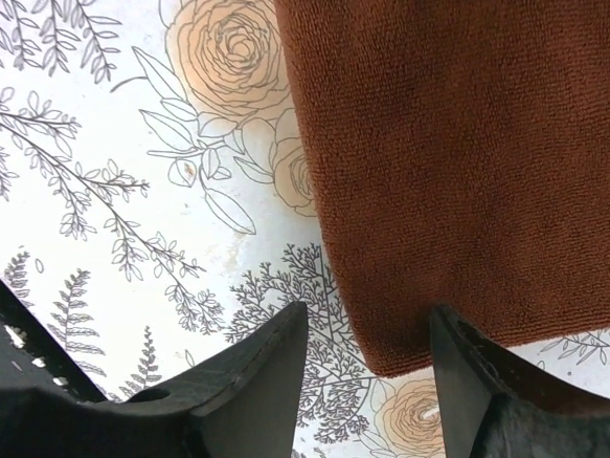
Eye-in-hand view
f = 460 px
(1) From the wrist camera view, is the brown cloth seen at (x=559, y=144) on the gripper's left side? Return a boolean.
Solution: False
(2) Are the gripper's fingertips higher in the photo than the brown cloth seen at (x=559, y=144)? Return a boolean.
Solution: False.
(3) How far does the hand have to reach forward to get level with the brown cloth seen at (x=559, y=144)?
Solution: 2.9 cm.
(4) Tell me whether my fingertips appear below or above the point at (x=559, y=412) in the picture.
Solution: Above.
